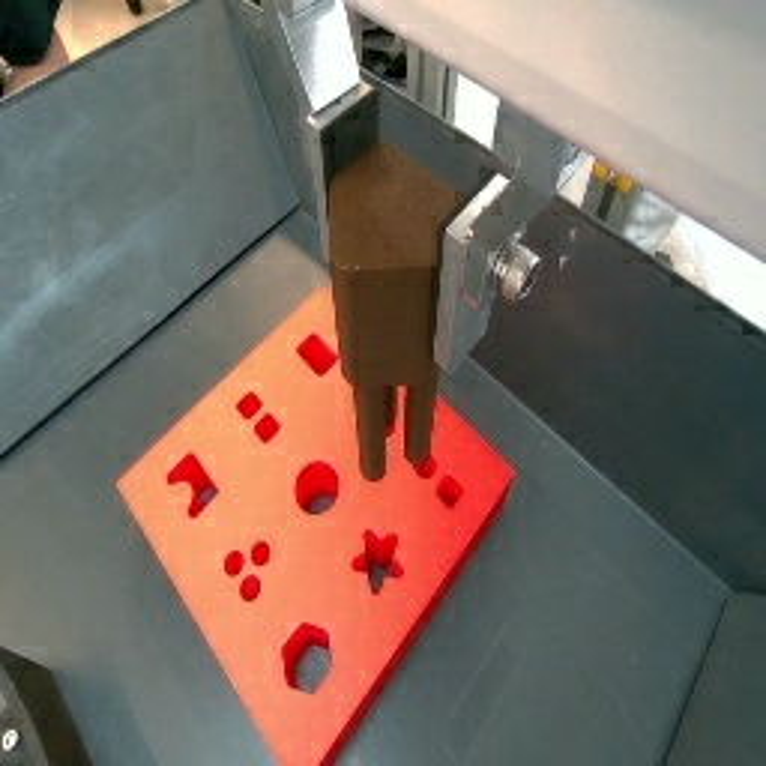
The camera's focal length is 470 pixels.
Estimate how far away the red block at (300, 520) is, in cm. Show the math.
Actual span ≈ 23.2 cm
Endpoints: (190, 410), (415, 634)
Span in the image = √((415 − 190)² + (634 − 410)²) = 317 px
Depth = focal length × actual span ÷ span in the image = 470 × 23.2 ÷ 317 = 34.4 cm
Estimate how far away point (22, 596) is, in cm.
38.5
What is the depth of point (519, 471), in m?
0.426
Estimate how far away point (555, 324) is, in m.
0.404
